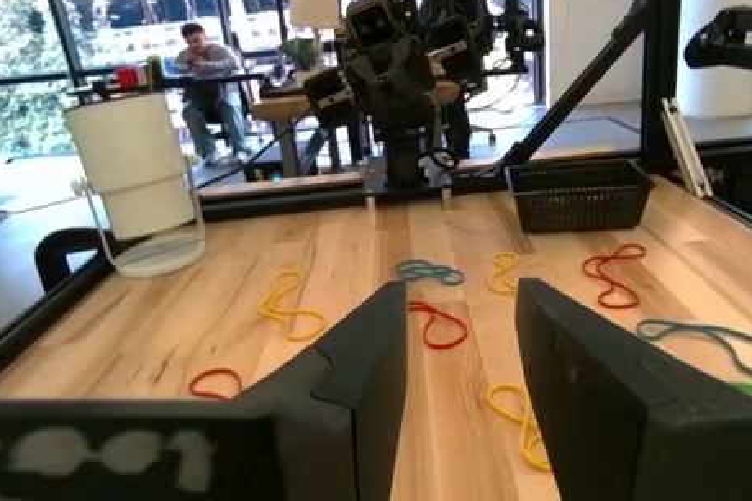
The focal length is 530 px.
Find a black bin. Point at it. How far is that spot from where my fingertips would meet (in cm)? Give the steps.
Where the fingertips would meet: pixel (467, 304), depth ≈ 11.0 cm
Black bin: pixel (575, 197), depth ≈ 58.7 cm
Forward = object depth − fingertip depth = 58.7 − 11.0 = 47.7 cm
Right of the fingertips ≈ 16.4 cm
Down from the fingertips ≈ -3.5 cm
Straight-line distance = √(forward² + right² + down²) = √(47.7² + 16.4² + (-3.5)²) = 50.6 cm
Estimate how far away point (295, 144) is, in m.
2.067
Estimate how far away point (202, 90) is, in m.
3.591
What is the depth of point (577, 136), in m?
3.747
